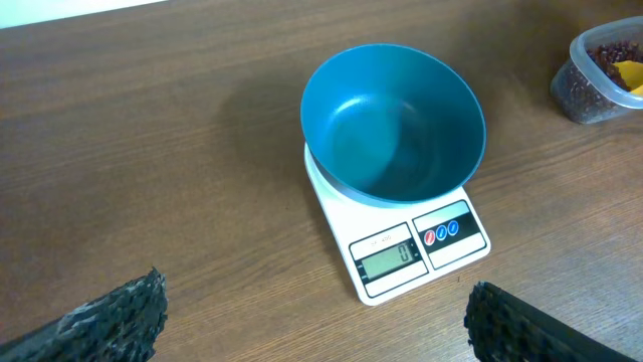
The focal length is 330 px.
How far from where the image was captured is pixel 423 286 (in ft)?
1.102

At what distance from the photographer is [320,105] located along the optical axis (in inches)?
13.10

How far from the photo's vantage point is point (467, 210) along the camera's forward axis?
353 millimetres

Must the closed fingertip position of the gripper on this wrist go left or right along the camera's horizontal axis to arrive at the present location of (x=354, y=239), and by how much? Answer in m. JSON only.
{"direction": "right", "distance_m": 0.033}

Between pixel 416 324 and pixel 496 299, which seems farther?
pixel 416 324

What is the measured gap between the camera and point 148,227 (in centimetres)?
33.6

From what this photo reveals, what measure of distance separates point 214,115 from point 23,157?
209 mm

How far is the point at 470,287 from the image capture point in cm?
34.0

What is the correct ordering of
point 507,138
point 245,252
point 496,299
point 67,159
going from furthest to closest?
point 507,138 → point 67,159 → point 245,252 → point 496,299

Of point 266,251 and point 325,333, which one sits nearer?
point 325,333

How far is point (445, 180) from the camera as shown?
312mm

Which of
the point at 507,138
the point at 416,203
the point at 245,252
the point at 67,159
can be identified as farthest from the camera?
the point at 507,138

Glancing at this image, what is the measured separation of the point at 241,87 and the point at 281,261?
22.9 centimetres

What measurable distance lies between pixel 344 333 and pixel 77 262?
0.881 feet

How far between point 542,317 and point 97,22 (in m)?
0.575

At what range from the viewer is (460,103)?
1.050 ft

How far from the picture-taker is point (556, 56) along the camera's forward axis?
496mm

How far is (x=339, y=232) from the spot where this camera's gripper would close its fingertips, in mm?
234

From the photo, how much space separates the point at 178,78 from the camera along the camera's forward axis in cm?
41.7

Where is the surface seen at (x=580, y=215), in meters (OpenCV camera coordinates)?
(0.308, 0.041, 0.386)

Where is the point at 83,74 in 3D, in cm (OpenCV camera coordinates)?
(-30.1, -13.5, 40.8)

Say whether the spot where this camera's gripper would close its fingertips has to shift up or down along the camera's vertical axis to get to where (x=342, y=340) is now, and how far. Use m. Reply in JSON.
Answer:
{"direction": "down", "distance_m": 0.117}

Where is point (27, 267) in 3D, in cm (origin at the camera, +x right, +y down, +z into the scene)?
(-28.3, 8.3, 31.0)

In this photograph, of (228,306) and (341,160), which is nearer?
(228,306)

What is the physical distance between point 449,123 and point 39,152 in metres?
0.449

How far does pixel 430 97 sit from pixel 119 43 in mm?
409

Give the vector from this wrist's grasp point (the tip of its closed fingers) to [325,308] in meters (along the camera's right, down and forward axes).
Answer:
(0.004, 0.090, 0.224)
